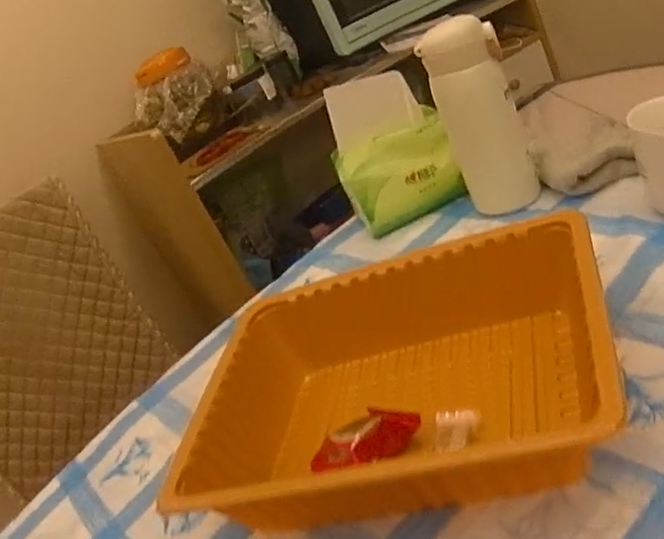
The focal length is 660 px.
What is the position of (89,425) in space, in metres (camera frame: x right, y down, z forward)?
(-0.469, 0.274, 1.188)

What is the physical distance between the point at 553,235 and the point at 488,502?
0.193 metres

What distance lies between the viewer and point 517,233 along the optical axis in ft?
1.483

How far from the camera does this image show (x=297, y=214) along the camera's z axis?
1558mm

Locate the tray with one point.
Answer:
(378, 494)

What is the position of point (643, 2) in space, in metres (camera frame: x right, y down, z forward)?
(0.597, -0.580, 1.188)

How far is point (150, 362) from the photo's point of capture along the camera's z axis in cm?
125.0

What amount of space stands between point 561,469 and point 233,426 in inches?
9.06

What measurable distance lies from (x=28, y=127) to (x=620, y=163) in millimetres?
1139

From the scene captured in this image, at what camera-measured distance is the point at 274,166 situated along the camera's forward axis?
62.07 inches

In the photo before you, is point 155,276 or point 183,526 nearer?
point 183,526

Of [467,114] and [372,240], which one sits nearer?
[467,114]

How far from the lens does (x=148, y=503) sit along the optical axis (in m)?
0.499

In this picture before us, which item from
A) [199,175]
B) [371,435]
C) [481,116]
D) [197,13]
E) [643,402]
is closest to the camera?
[643,402]

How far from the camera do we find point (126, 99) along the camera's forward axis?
135.9cm

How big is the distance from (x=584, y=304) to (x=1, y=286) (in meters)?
1.047

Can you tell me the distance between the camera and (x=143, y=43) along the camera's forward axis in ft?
4.458

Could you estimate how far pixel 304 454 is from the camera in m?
0.458
